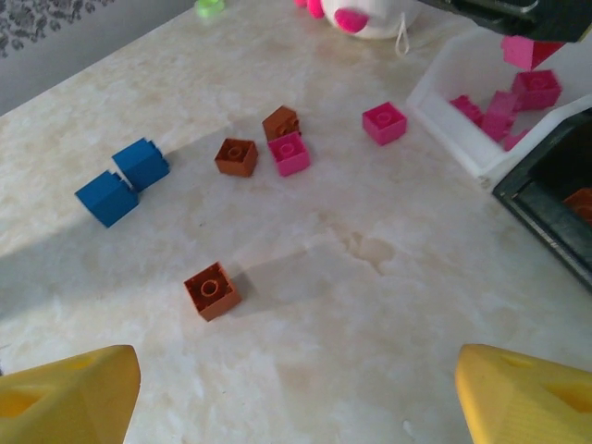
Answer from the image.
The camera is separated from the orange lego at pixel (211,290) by 28.5 centimetres.
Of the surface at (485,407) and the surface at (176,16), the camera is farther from the surface at (176,16).
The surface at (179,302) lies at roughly 29.8 centimetres from the camera.
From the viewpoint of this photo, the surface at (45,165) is 42.5 centimetres away.
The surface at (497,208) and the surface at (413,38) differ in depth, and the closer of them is the surface at (497,208).
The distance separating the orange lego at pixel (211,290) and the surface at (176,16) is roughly 58.6 centimetres.
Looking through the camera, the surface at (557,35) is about 15.5 centimetres away.
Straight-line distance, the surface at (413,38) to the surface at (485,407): 47.1 centimetres.
